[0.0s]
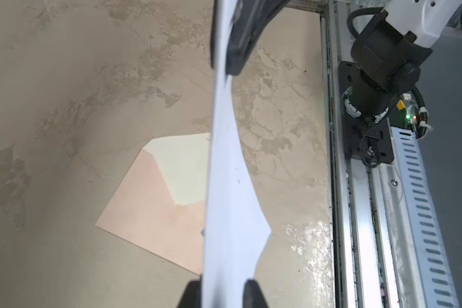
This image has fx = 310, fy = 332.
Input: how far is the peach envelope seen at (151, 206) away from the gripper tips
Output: roughly 12.1 in
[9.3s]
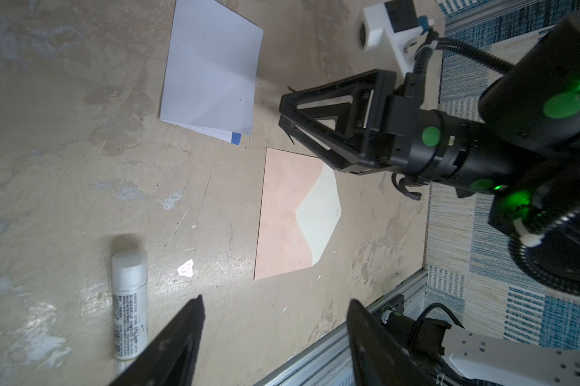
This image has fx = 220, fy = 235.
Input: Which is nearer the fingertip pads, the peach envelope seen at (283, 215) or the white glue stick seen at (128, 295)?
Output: the white glue stick
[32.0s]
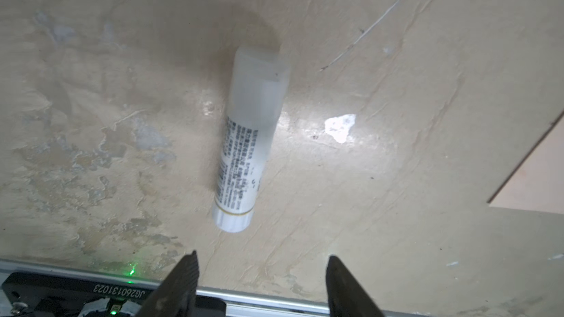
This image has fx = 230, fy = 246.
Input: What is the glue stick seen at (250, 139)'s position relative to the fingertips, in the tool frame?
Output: 0.1 in to the left, then 1.6 in up, then 1.3 in forward
